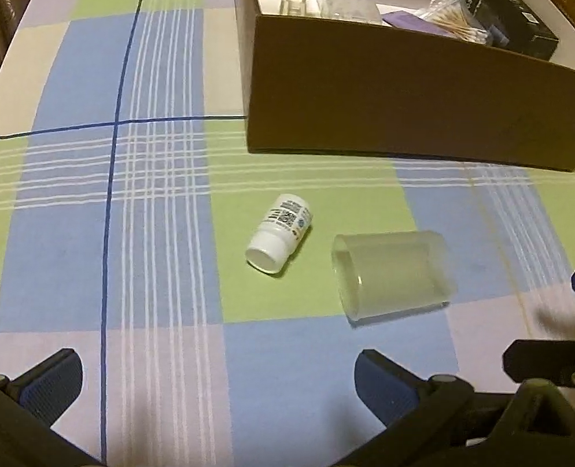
1. How far does the camera sit from the small white pill bottle at pixel x=279, y=234?
[1] 15.9 cm
[2] 25.9 cm
[3] 9.8 cm
[4] 6.0 cm
2
2. How far does the camera sit from the brown box at pixel x=412, y=107?
[1] 29.2 cm
[2] 13.8 cm
[3] 6.5 cm
[4] 3.1 cm
1
3. How far does the camera sit from the surface at x=531, y=55?
[1] 37.7 cm
[2] 26.4 cm
[3] 18.5 cm
1
4. How far does the camera sit from the surface at x=462, y=156?
[1] 66.4 cm
[2] 126.3 cm
[3] 34.9 cm
[4] 240.4 cm
3
